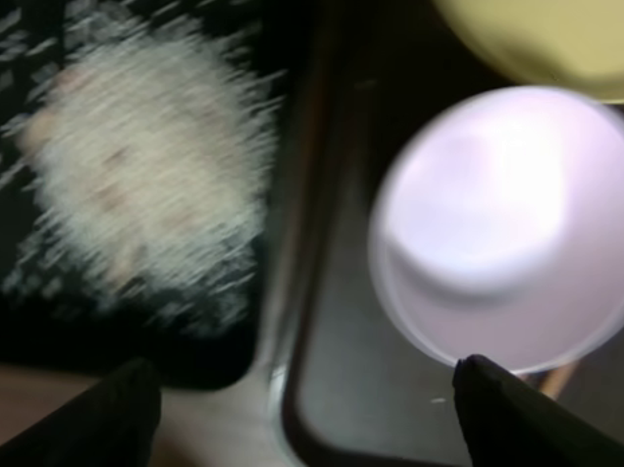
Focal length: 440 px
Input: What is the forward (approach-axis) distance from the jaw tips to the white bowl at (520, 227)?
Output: 12.9 cm
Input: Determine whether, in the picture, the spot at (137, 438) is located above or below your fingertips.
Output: below
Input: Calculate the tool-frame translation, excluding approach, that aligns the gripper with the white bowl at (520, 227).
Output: right by 11.1 cm, then down by 2.6 cm
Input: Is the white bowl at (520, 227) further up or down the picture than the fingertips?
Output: up
